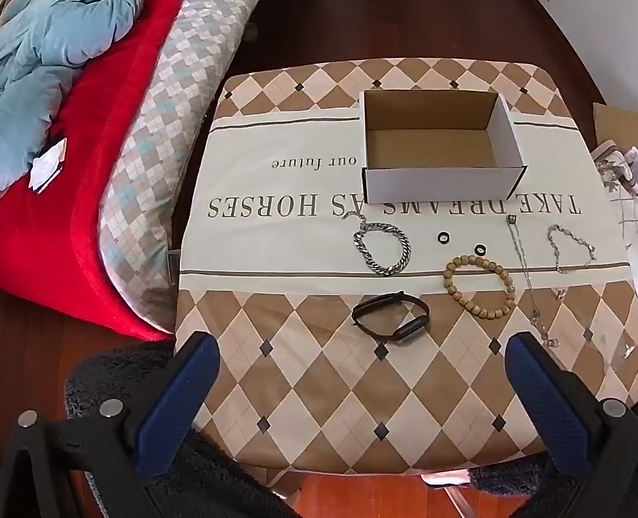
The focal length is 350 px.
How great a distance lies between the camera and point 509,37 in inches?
43.40

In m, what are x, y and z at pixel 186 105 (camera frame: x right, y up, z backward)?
(-0.239, 0.260, -0.534)

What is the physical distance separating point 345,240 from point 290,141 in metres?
0.168

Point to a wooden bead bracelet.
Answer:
(478,281)

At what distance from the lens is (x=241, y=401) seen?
34.4 centimetres

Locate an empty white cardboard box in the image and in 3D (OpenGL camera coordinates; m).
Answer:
[440,188], at (0.134, 0.077, -0.362)

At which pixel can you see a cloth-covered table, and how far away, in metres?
(301, 392), 0.339 metres

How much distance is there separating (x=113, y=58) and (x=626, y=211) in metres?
1.210

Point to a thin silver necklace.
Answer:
[528, 279]

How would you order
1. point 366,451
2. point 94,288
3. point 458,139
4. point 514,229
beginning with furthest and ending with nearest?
point 94,288 → point 458,139 → point 514,229 → point 366,451

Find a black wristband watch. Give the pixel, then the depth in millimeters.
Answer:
(391,315), 354 millimeters

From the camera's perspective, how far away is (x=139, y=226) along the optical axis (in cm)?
44.9

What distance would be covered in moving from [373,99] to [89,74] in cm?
64.7

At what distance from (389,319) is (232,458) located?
0.747 ft

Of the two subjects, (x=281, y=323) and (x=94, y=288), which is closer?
(x=281, y=323)

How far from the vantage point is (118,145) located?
464 mm

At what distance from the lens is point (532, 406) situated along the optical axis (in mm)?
84

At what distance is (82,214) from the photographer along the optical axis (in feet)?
1.336

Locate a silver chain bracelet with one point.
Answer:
(384,245)

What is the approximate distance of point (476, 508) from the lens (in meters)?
0.590

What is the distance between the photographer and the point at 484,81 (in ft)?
1.484

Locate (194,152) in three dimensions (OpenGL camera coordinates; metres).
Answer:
(-0.233, 0.191, -0.592)

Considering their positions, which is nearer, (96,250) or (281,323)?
(281,323)
